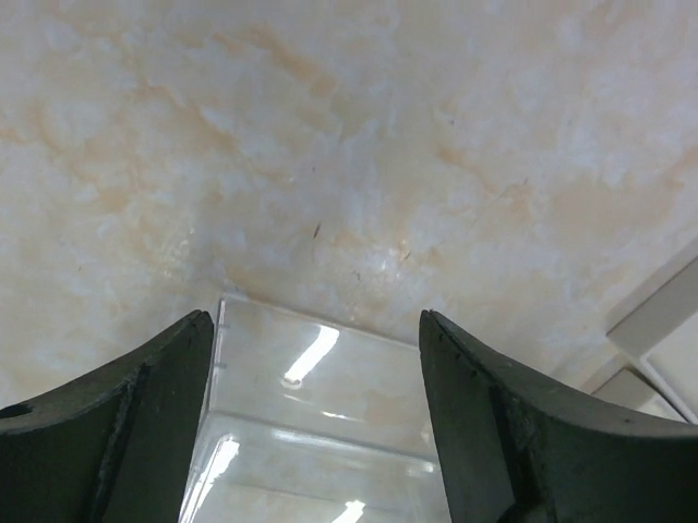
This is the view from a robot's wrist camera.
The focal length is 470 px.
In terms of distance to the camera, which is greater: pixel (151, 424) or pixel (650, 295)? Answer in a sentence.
Of the two, pixel (151, 424) and pixel (650, 295), the farther is pixel (650, 295).
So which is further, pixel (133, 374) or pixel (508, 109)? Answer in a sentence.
When pixel (133, 374) and pixel (508, 109) are compared by camera distance, the farther is pixel (508, 109).
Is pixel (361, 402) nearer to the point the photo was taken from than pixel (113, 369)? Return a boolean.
false
